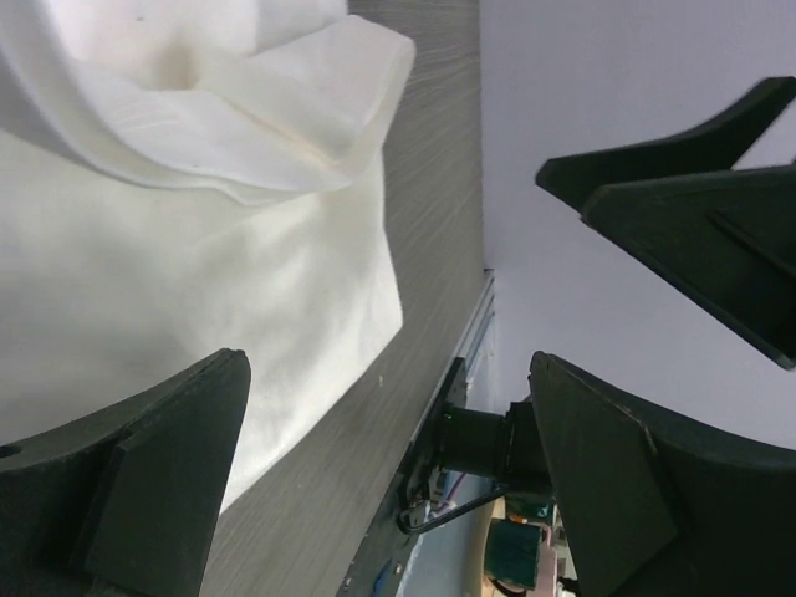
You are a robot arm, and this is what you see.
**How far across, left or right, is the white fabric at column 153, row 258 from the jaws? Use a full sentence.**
Taken left-right from the claw, the white fabric at column 153, row 258 is located 7.7cm to the left.

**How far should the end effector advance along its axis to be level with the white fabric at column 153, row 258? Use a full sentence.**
Measured along the approach axis, the fingertips are short of the white fabric at column 153, row 258 by 3.1cm.

